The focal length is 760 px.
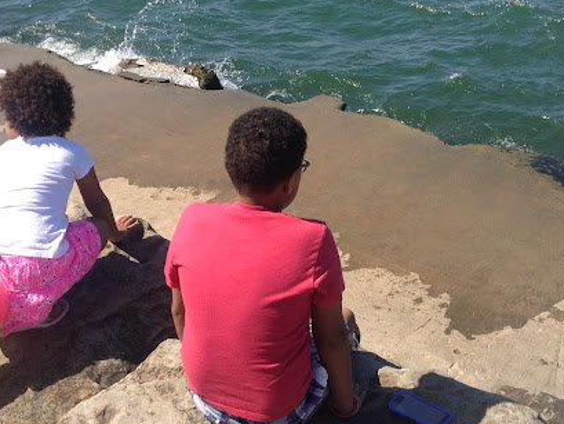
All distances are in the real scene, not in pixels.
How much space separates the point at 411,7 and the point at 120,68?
5754mm

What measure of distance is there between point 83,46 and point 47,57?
220 centimetres

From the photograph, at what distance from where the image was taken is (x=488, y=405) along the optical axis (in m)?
3.17

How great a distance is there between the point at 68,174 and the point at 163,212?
326 centimetres

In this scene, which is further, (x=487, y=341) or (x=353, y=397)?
(x=487, y=341)

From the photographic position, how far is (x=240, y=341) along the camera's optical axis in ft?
9.00

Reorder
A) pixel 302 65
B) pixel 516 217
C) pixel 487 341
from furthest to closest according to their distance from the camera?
pixel 302 65 → pixel 516 217 → pixel 487 341

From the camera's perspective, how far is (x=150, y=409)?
311 centimetres

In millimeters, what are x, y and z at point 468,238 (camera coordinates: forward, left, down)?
(6710, -1649, 231)

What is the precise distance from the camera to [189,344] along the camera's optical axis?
2.91 metres

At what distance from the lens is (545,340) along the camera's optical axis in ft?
18.3

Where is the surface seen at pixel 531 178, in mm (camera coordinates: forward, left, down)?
(7702, -2543, -338)

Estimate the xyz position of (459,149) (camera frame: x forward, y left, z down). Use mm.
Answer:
(8199, -1931, -674)

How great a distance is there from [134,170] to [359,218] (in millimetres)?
2484

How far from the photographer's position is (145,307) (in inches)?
164

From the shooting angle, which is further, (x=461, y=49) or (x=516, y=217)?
(x=461, y=49)

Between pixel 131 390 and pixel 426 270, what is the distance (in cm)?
361

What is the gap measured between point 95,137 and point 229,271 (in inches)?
247

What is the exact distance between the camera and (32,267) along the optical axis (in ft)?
12.1

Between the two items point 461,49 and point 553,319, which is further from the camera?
point 461,49

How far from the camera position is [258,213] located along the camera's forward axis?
2.76 meters

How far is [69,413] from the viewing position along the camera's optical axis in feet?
10.3

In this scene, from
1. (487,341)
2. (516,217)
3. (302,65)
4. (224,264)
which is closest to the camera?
(224,264)
